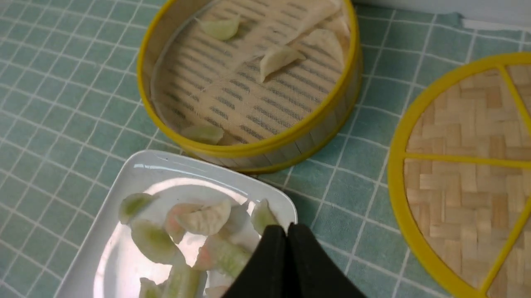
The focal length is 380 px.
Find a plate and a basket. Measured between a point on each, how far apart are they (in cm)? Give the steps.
Plate: at (159, 173), depth ≈ 44.9 cm
Basket: at (279, 123), depth ≈ 41.3 cm
Offset across the image ≈ 15.3 cm
Depth offset = 44.9 - 41.3 = 3.6 cm
Total distance = sqrt(offset across the image^2 + depth offset^2) = sqrt(15.3^2 + 3.6^2) = 15.7 cm
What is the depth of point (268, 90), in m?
0.435
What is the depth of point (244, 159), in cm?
38.7
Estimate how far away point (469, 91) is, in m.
0.398
